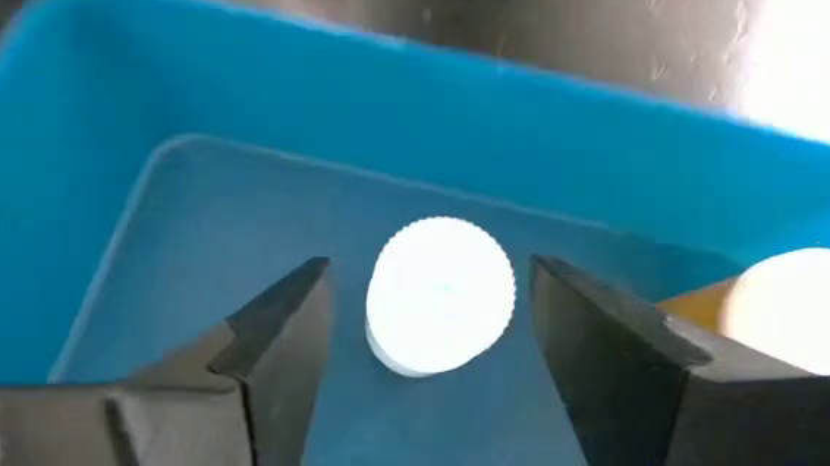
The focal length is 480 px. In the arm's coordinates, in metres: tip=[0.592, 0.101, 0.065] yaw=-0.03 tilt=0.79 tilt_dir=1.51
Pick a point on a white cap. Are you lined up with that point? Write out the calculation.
White cap: at (440, 295)
Where the gripper would land, going straight down: (441, 279)
Gap right in the picture ≈ -0.002 m
Gap up in the picture ≈ -0.006 m
Picture right, in the arm's axes = (cos(yaw), sin(yaw)) = (cos(-0.03), sin(-0.03)) = (1.000, -0.030)
Picture up, in the arm's axes = (-sin(yaw), cos(yaw)) = (0.030, 1.000)
Move = gap right · picture right + gap up · picture up = -0.002 · (1.000, -0.030) + (-0.006) · (0.030, 1.000) = (-0.002, -0.006) m
New position = tip + move = (0.592, 0.101) + (-0.002, -0.006) = (0.590, 0.095) m
Length of the move = √((-0.002)² + (-0.006)²) = 0.006 m
Lined up (within 0.02 m)? 0.006 < 0.02, so yes
